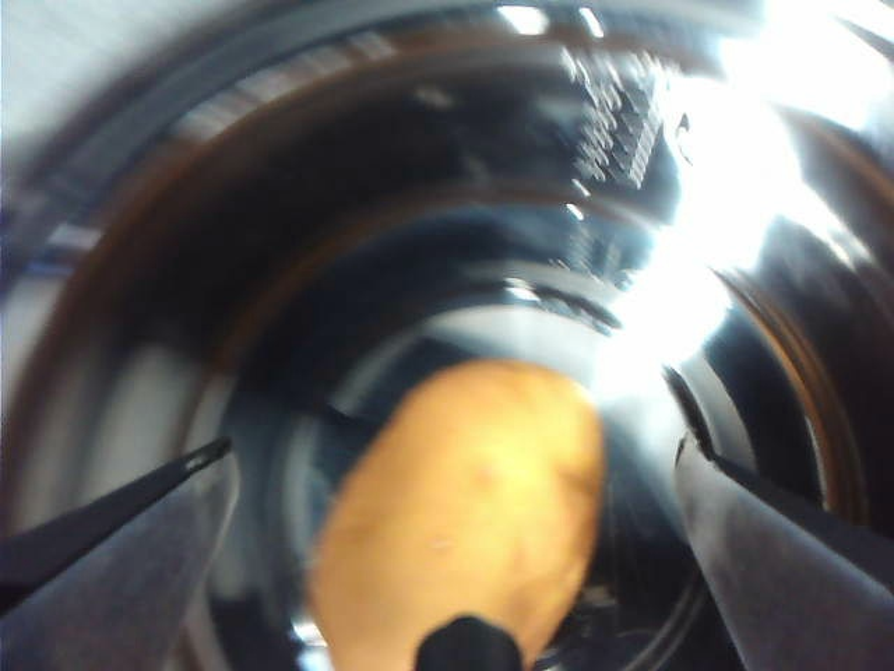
Relative to the jaws and in their own frame, the potato is 1mm to the right, 9mm down and 9mm back.
